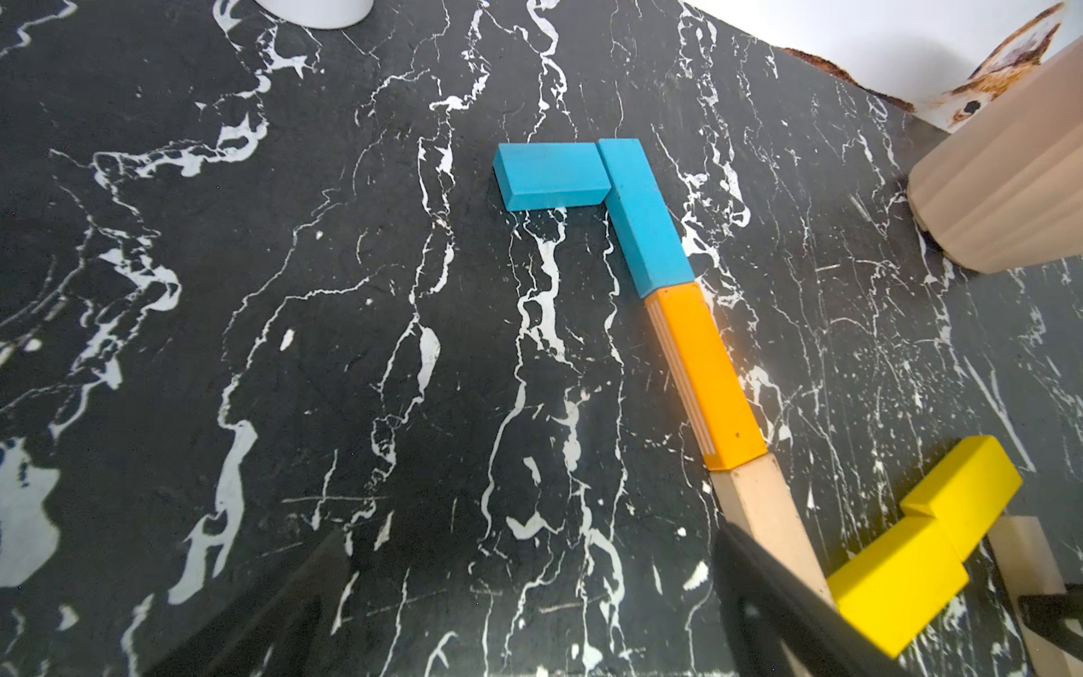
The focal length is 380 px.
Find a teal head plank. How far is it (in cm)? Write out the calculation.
Pixel: (547, 175)
Endpoints: (496, 178), (606, 171)
Span in pixels = √((606 - 496)² + (178 - 171)²) = 110 px
Physical span ≈ 6.2 cm
Depth = focal length · physical span / span in pixels = 380 · 6.2 / 110 = 21.4 cm
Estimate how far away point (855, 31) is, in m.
0.370
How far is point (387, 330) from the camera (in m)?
0.164
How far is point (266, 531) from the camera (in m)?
0.129
